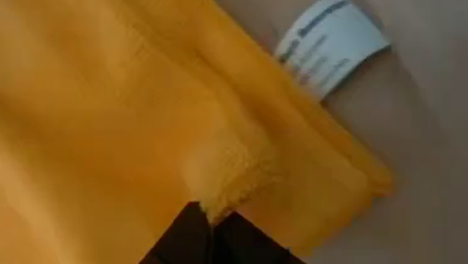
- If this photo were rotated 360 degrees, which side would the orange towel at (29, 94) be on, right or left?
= left
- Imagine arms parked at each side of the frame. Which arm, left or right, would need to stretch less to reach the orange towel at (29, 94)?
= left
